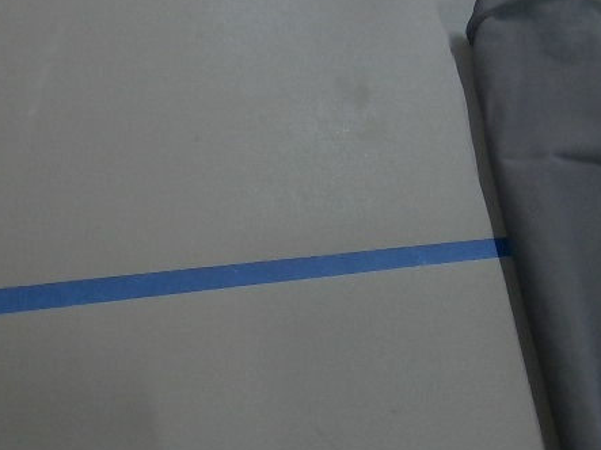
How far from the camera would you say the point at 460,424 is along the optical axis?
279 mm

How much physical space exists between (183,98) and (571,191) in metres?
0.212

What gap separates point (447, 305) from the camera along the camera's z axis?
11.74 inches

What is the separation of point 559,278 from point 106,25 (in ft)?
0.832

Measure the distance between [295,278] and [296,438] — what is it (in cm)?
6.7

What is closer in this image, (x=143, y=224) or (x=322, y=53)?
(x=143, y=224)

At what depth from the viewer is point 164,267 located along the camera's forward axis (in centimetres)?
26.3

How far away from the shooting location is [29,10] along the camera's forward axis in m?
0.285

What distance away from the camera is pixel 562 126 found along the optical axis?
1.182 feet

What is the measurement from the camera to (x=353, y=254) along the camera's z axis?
0.292m

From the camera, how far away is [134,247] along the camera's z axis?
26.2 cm

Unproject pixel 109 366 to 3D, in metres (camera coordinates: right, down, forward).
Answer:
(-0.074, 0.055, 0.243)

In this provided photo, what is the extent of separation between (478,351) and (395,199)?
0.267ft

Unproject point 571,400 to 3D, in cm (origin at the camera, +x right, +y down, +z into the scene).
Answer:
(12.6, 8.2, 29.5)

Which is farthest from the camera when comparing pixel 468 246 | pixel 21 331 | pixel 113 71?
pixel 468 246

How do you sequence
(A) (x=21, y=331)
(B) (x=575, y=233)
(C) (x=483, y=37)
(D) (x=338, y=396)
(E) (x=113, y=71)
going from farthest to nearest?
(C) (x=483, y=37) > (B) (x=575, y=233) > (E) (x=113, y=71) > (D) (x=338, y=396) > (A) (x=21, y=331)

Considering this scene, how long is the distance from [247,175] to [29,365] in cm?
12.1

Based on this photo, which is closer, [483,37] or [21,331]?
[21,331]

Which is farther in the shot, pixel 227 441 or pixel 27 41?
pixel 27 41

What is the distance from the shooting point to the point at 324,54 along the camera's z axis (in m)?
0.327

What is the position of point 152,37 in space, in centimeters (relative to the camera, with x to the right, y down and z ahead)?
(-7.0, -8.9, 29.9)

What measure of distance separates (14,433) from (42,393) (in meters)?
0.016

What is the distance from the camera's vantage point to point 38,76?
275 mm
